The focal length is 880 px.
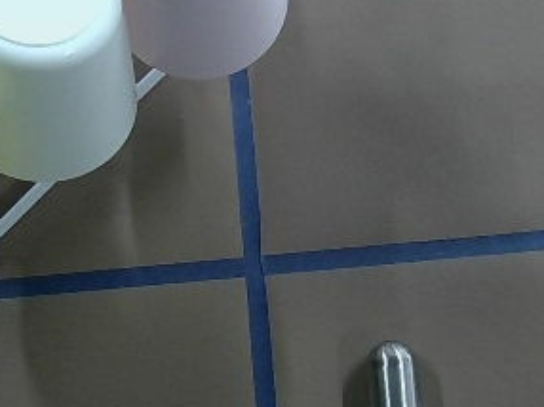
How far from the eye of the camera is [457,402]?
1.370ft

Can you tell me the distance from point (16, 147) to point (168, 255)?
0.121 m

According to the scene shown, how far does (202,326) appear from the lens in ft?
1.407

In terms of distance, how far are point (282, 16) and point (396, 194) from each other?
0.113m

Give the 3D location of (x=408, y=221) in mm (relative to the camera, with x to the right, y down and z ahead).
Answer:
(67, 9, 434)

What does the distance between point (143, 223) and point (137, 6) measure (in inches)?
5.50

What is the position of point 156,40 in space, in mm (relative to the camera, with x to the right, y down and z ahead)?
(-44, -62, 344)

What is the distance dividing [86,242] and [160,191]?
0.044 m

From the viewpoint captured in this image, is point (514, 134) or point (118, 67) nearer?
point (118, 67)

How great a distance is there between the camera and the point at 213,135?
446mm

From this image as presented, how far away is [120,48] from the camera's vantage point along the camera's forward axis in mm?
320

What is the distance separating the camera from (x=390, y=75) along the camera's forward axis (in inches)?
17.64

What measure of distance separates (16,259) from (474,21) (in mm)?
258

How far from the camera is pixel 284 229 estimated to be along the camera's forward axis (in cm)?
43.6

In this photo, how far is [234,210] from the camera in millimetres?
439

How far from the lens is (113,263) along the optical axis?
1.430 ft

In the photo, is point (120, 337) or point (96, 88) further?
point (120, 337)

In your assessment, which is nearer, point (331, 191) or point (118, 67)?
point (118, 67)

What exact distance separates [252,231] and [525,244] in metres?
0.134

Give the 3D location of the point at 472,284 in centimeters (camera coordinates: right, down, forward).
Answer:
(9.8, 3.9, 42.7)

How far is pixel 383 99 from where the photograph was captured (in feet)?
1.462
